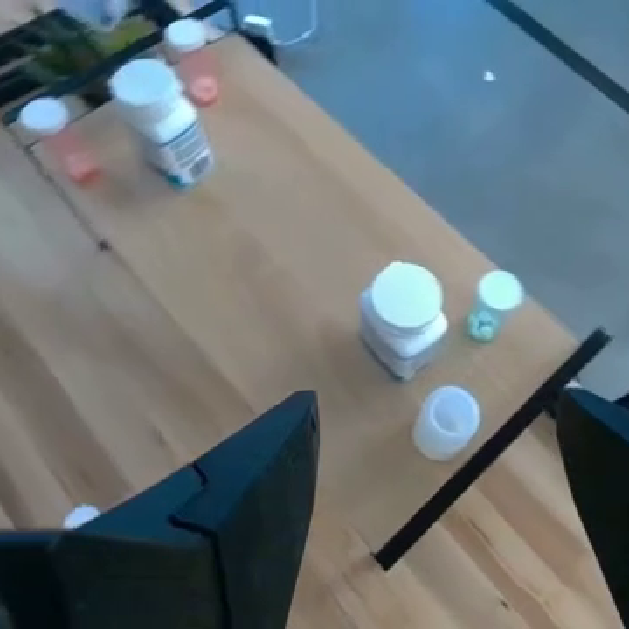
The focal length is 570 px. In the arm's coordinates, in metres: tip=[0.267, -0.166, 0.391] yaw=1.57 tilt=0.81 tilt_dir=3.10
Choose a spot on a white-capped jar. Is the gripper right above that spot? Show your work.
White-capped jar: pixel (404, 318)
Where the gripper would land: (395, 530)
Error right in the image ≈ 0.001 m
Error up in the image ≈ 0.100 m
Image right, in the arm's axes = (cos(yaw), sin(yaw)) = (cos(1.57), sin(1.57)) = (0.001, 1.000)
Image up, in the arm's axes = (-sin(yaw), cos(yaw)) = (-1.000, 0.001)
Move = error right × image right + error up × image up = 0.001 × (0.001, 1.000) + 0.100 × (-1.000, 0.001) = (-0.100, 0.001) m
New position = tip + move = (0.267, -0.166) + (-0.100, 0.001) = (0.167, -0.165) m
Length of the move = √((-0.100)² + 0.001²) = 0.100 m
Lined up (within 0.02 m)? 0.100 ≥ 0.02, so no
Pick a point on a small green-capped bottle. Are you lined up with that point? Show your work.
Small green-capped bottle: pixel (488, 306)
Where the gripper would land: (395, 530)
Error right in the image ≈ 0.053 m
Error up in the image ≈ 0.121 m
Image right, in the arm's axes = (cos(yaw), sin(yaw)) = (cos(1.57), sin(1.57)) = (0.001, 1.000)
Image up, in the arm's axes = (-sin(yaw), cos(yaw)) = (-1.000, 0.001)
Move = error right × image right + error up × image up = 0.053 × (0.001, 1.000) + 0.121 × (-1.000, 0.001) = (-0.121, 0.053) m
New position = tip + move = (0.267, -0.166) + (-0.121, 0.053) = (0.146, -0.113) m
Length of the move = √((-0.121)² + 0.053²) = 0.132 m
Lined up (within 0.02 m)? 0.132 ≥ 0.02, so no
